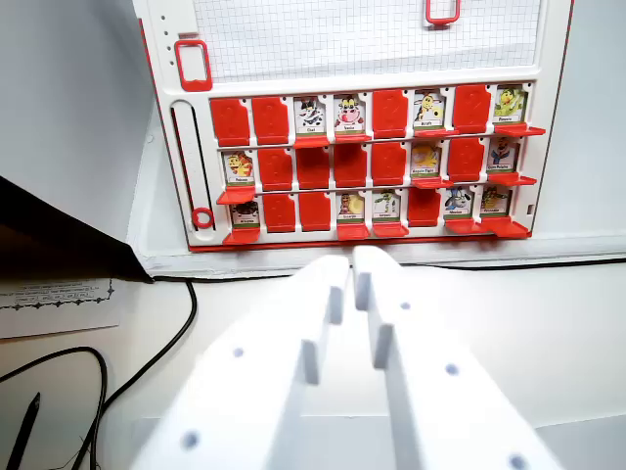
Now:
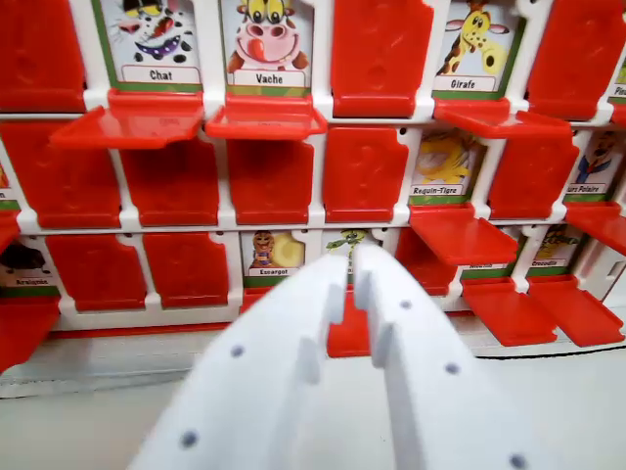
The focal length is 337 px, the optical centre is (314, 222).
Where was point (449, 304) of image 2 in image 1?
[438, 231]
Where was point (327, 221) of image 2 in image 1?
[373, 185]
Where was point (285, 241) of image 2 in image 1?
[355, 199]
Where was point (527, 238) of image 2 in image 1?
[474, 193]
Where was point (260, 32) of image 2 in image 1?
[346, 112]
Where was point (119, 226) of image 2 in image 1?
[291, 189]
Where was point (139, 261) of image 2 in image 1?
[295, 207]
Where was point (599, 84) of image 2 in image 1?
[483, 117]
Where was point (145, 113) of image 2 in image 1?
[309, 141]
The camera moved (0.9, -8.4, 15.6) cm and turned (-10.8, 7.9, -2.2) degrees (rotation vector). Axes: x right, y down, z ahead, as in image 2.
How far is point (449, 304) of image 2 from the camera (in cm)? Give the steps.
Match in image 1: (438, 231)
Lens distortion: small
Corrected for the turn = (438, 231) rotated by (10.8, -7.9, 2.2) degrees = (389, 172)
Shift in y = 172 - 304 = -132 px
Pixels from centre = 172 - 222 = -50 px
Depth = (focal length · move down - pixels from centre · move ahead) / shift = (337 · (-8.4) - (-50) · 15.6) / (-132) = (-2830.8 - (-780)) / (-132) = -2050.8 / (-132) = 15.5 cm
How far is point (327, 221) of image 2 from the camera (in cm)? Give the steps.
Match in image 1: (373, 185)
Lens distortion: small
Corrected for the turn = (373, 185) rotated by (10.8, -7.9, 2.2) degrees = (330, 121)
Shift in y = 121 - 221 = -100 px
Pixels from centre = 121 - 222 = -101 px
Depth = (focal length · move down - pixels from centre · move ahead) / shift = (337 · (-8.4) - (-101) · 15.6) / (-100) = (-2830.8 - (-1575.6)) / (-100) = -1255.2 / (-100) = 12.6 cm
